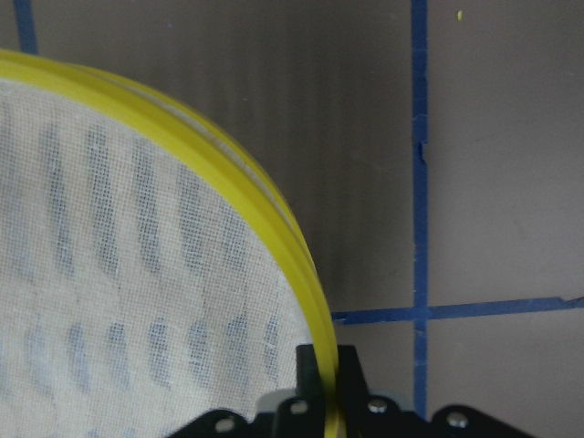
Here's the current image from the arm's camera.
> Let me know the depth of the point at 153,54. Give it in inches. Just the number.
10.1
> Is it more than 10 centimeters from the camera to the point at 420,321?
yes
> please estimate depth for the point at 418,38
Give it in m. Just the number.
0.264
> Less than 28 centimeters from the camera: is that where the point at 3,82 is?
yes
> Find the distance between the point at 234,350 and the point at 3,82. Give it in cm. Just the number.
12.3
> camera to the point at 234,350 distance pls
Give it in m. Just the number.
0.167
